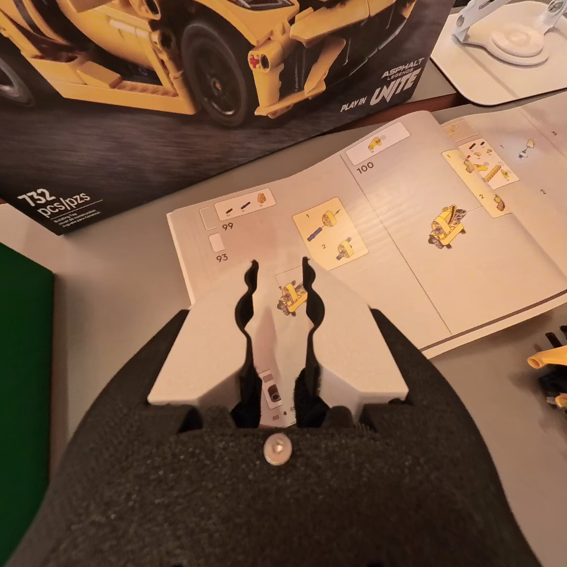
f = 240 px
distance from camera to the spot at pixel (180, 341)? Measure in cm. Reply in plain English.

It's 7.9 centimetres away.

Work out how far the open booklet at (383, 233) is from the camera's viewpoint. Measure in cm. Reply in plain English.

About 19.8 centimetres.

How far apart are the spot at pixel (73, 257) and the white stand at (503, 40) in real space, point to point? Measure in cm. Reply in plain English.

Approximately 54.3 centimetres.

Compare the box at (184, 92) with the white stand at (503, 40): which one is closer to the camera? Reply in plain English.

Going with the box.

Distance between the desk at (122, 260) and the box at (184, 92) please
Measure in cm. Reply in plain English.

Looks like 13.6 centimetres.

